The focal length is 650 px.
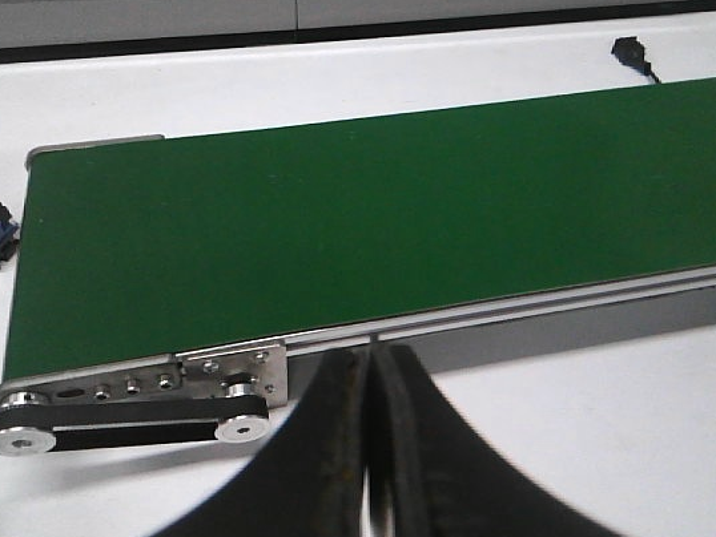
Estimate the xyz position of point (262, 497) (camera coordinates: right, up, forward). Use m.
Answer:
(-0.010, -0.025, 0.072)

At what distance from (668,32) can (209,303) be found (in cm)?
51.5

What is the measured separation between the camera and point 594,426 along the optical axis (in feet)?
1.23

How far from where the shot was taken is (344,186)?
381 millimetres

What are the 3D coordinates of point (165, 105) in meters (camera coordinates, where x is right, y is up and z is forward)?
(-0.153, 0.130, 0.518)

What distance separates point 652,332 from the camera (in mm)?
408

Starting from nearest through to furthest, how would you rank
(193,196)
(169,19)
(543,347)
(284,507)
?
(284,507), (193,196), (543,347), (169,19)

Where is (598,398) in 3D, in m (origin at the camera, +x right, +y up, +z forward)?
(0.140, -0.075, 0.383)

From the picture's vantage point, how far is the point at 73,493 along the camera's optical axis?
1.124 feet

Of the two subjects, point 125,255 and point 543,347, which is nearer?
point 125,255

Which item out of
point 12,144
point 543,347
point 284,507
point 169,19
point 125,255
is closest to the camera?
point 284,507

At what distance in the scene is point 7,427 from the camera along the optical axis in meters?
0.29

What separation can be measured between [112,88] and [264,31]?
0.14 m

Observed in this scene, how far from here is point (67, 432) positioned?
0.30 metres

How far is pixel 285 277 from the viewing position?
0.34 metres

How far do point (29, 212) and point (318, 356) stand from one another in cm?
17.8

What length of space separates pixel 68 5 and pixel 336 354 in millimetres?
511

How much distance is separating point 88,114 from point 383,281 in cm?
30.6

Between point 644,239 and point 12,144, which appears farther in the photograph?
point 12,144

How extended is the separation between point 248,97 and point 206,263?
0.750ft

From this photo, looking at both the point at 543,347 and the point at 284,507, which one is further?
the point at 543,347

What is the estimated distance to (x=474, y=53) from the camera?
0.57m

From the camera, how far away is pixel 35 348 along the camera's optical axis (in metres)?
0.31
